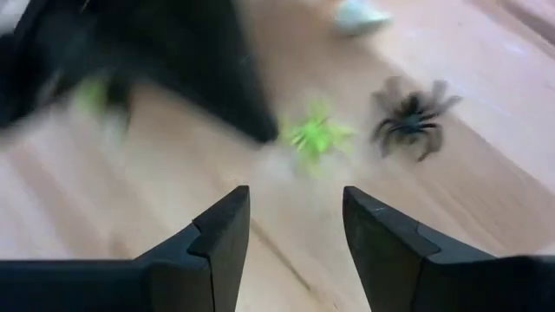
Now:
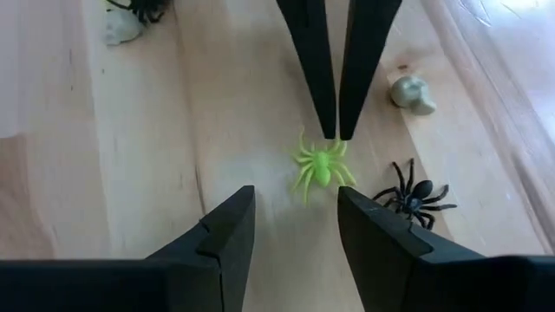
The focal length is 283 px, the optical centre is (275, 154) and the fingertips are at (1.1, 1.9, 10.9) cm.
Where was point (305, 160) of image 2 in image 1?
[299, 139]
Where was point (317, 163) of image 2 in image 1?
[308, 136]
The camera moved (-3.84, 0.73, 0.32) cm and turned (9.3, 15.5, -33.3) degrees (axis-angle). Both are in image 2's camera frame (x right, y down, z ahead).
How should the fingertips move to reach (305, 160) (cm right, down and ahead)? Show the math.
Same point in image 1: (299, 139)
Lens distortion: small
Corrected for the turn = (299, 139) rotated by (-9.3, -15.5, 33.3) degrees = (217, 177)
Shift in x = 217 - 305 = -88 px
Pixels from centre = 217 - 275 = -58 px
Depth = (focal length × move right - pixels from centre × move ahead) / shift = (283 × (-3.84) - (-58) × 0.32) / (-88) = (-1086.72 - (-18.56)) / (-88) = -1068.16 / (-88) = 12.1 cm
Right of the camera = (x - centre x) × depth / focal length = (305 - 275) × 12.1 / 283 = 1.3 cm
Down from the camera = (y - centre y) × depth / focal length = (160 - 154) × 12.1 / 283 = 0.3 cm
From the fingertips = (right, down, depth) - fingertips = (1.3, 0.3, 12.1) - (1.1, 1.9, 10.9) = (0.2, -1.6, 1.2) cm
Would closing now pinch that exact spot? no
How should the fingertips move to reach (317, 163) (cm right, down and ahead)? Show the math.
Same point in image 1: (308, 136)
Lens distortion: small
Corrected for the turn = (308, 136) rotated by (-9.3, -15.5, 33.3) degrees = (226, 179)
Shift in x = 226 - 317 = -91 px
Pixels from centre = 226 - 275 = -49 px
Depth = (focal length × move right - pixels from centre × move ahead) / shift = (283 × (-3.84) - (-49) × 0.32) / (-91) = (-1086.72 - (-15.68)) / (-91) = -1071.04 / (-91) = 11.8 cm
Right of the camera = (x - centre x) × depth / focal length = (317 - 275) × 11.8 / 283 = 1.8 cm
Down from the camera = (y - centre y) × depth / focal length = (163 - 154) × 11.8 / 283 = 0.4 cm
From the fingertips = (right, down, depth) - fingertips = (1.8, 0.4, 11.8) - (1.1, 1.9, 10.9) = (0.7, -1.5, 0.9) cm
Would closing now pinch that exact spot? maybe
